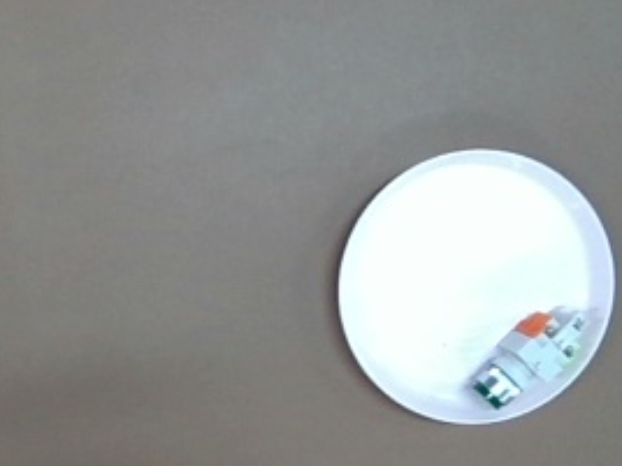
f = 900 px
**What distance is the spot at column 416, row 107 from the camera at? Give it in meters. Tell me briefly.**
The spot at column 416, row 107 lies at roughly 0.637 meters from the camera.

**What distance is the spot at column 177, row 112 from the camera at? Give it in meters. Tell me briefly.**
The spot at column 177, row 112 lies at roughly 0.612 meters from the camera.

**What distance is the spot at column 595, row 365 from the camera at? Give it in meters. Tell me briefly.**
The spot at column 595, row 365 lies at roughly 0.659 meters from the camera.

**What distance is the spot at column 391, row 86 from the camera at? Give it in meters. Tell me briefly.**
The spot at column 391, row 86 lies at roughly 0.634 meters from the camera.

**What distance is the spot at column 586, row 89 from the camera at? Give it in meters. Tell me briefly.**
The spot at column 586, row 89 lies at roughly 0.654 meters from the camera.

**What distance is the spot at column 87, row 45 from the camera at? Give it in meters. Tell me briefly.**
The spot at column 87, row 45 lies at roughly 0.602 meters from the camera.

